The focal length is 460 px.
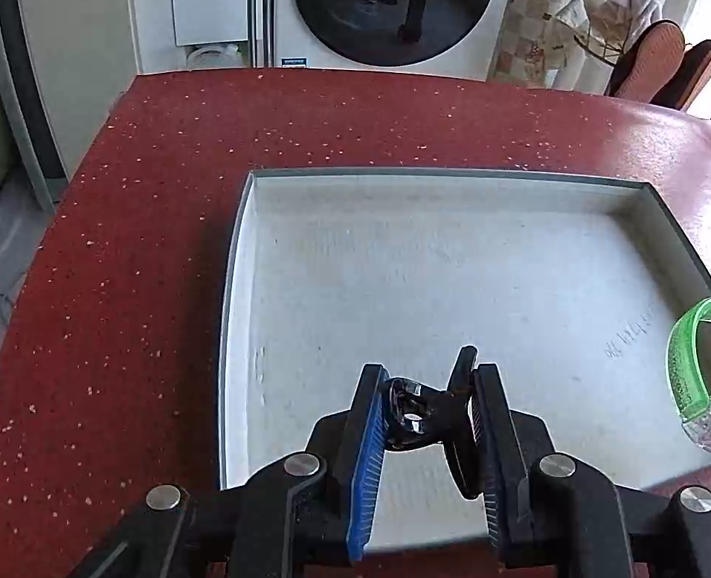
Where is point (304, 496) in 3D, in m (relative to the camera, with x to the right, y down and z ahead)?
(-0.010, 0.037, 0.076)

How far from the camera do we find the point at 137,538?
6.2 centimetres

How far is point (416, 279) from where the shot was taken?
268 mm

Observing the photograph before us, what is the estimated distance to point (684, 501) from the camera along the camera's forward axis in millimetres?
56

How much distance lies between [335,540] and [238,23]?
120.9cm

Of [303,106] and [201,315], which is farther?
[303,106]

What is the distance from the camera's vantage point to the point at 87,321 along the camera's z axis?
247 mm

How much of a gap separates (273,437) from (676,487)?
21.5 centimetres

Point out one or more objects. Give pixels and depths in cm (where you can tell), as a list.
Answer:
- black hair clip (427,414): 11.0 cm
- bangle (687,370)
- shallow white tray (293,273): 26.9 cm

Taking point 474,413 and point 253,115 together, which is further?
point 253,115

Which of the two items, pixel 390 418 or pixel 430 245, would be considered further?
pixel 430 245

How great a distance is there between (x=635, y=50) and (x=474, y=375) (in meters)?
0.91

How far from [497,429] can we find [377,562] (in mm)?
133

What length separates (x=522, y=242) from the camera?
29.1 centimetres

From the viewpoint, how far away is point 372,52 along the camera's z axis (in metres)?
1.09

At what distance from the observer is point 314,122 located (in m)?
0.37

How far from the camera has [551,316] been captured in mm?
255

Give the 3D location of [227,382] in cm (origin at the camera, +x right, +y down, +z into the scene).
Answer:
(-5.8, 4.1, 19.6)
